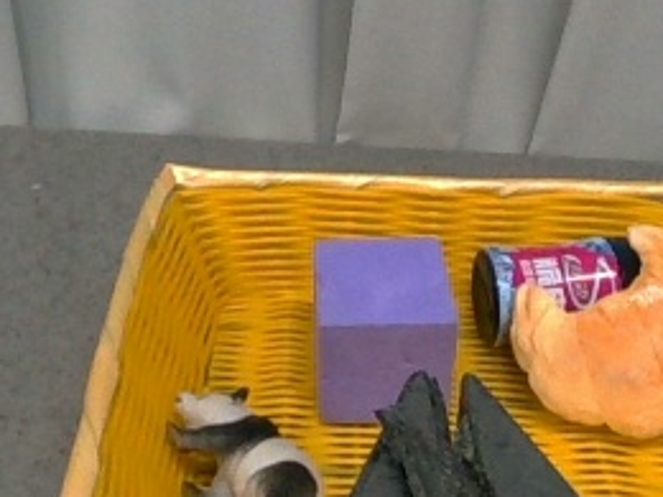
Let me know the depth of the yellow basket located at (x=95, y=493). (Unit: centimetres) Format: JSON Answer: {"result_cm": 34.4}
Is the spot at pixel (x=485, y=215) at less than 40 cm from the camera? Format: JSON Answer: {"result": false}
What depth would a depth sensor at the camera report for the spot at pixel (x=544, y=350) in centimetres? Format: JSON Answer: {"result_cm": 44.2}
Estimate the camera's range to the spot at pixel (x=80, y=217). (Unit: centimetres) Format: JSON Answer: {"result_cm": 58.0}
Is the spot at pixel (x=233, y=174) less than 90 cm out from the lens? Format: JSON Answer: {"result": true}
Determine whether the spot at pixel (x=531, y=368) is positioned at a distance of less than 20 cm from the camera. Format: JSON Answer: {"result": false}
